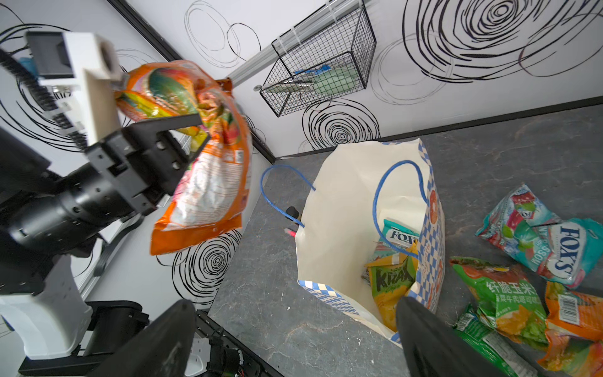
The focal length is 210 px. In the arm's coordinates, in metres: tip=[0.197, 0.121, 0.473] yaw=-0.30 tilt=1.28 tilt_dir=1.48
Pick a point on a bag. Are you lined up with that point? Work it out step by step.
Bag: pixel (352, 198)
Spot straight below the gripper: (438, 370)
Error right in the picture ≈ -0.046 m
Error up in the picture ≈ 0.304 m
Picture right, in the arm's axes = (cos(yaw), sin(yaw)) = (cos(-0.30), sin(-0.30)) = (0.955, -0.296)
Picture up, in the arm's axes = (-sin(yaw), cos(yaw)) = (0.296, 0.955)
Move = error right × picture right + error up × picture up = -0.046 × (0.955, -0.296) + 0.304 × (0.296, 0.955) = (0.046, 0.304) m
Goal = tip + move = (0.197, 0.121) + (0.046, 0.304) = (0.243, 0.425) m
Distance to move = √(0.046² + 0.304²) = 0.307 m
Lined up (within 0.02 m)? 0.307 ≥ 0.02, so no
